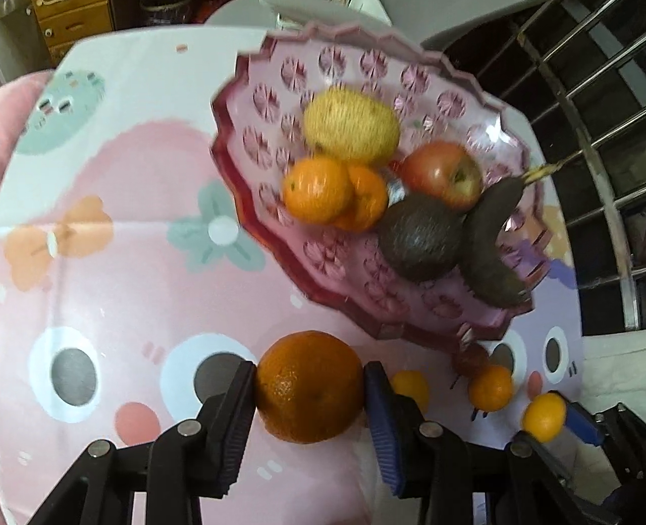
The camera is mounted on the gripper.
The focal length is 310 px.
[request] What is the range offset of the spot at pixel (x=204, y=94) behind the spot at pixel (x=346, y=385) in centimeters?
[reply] 13.1 centimeters
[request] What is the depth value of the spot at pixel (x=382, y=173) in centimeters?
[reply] 25.6 centimeters
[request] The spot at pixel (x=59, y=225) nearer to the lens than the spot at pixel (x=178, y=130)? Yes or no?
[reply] yes
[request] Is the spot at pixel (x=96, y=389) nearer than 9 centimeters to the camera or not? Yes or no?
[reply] no
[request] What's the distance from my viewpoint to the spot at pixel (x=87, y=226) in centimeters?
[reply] 18.0 centimeters
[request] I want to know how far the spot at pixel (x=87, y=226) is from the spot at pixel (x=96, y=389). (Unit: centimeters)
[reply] 11.7 centimeters
